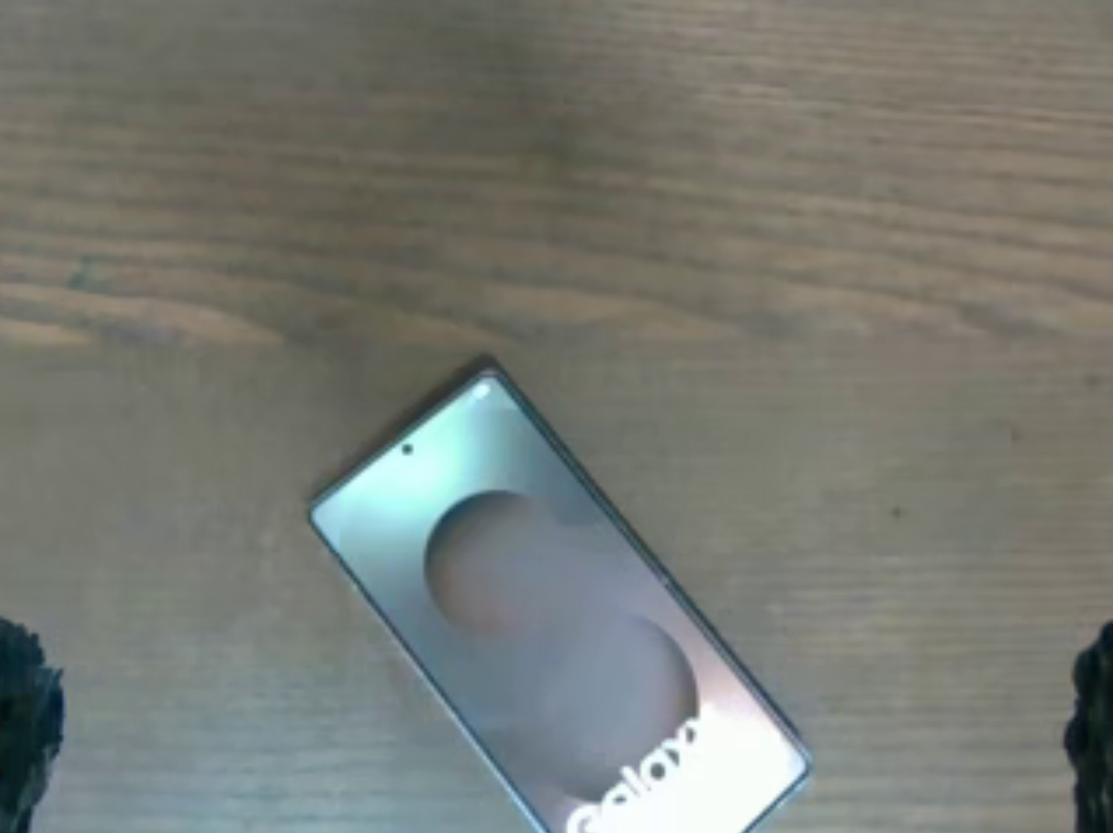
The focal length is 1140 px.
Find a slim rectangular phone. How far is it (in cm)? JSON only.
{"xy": [561, 638], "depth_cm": 35.4}
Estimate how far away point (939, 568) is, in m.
0.38
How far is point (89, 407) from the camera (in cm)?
36.4
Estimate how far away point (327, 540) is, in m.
0.35
